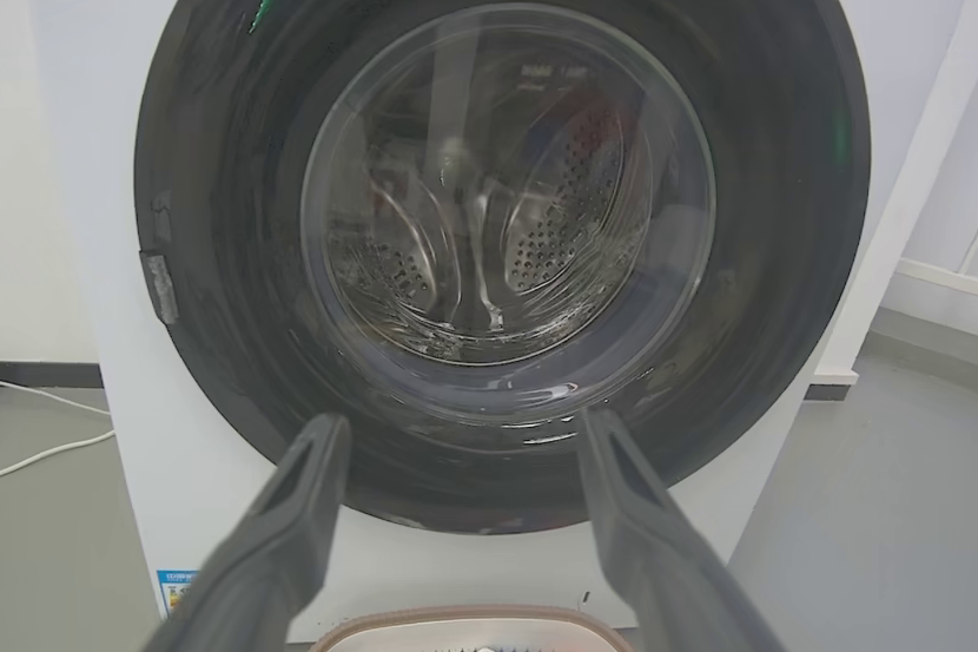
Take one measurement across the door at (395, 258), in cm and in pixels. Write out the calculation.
True span ≈ 47.9 cm
Opposite edges: (141, 258), (850, 258)
Apparent span = 850 − 141 = 709 px
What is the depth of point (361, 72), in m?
0.364
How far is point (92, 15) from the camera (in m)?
0.322
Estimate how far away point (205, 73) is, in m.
0.322
